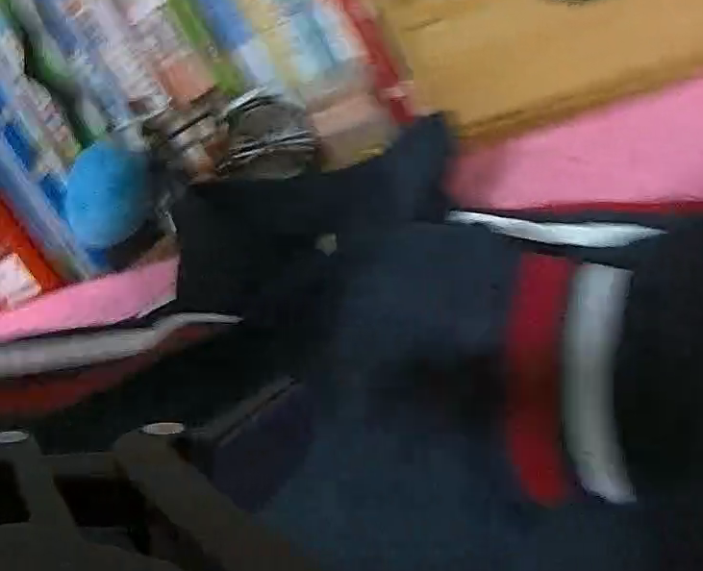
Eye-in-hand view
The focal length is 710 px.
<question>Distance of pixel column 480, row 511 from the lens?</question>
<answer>226 mm</answer>
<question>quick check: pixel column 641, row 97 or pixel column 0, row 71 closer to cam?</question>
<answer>Pixel column 641, row 97</answer>
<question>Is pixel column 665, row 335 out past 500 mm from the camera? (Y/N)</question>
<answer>N</answer>
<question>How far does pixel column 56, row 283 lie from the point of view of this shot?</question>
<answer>594 mm</answer>
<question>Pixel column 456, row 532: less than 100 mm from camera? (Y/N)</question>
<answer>N</answer>
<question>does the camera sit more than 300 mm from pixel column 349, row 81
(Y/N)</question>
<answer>Y</answer>
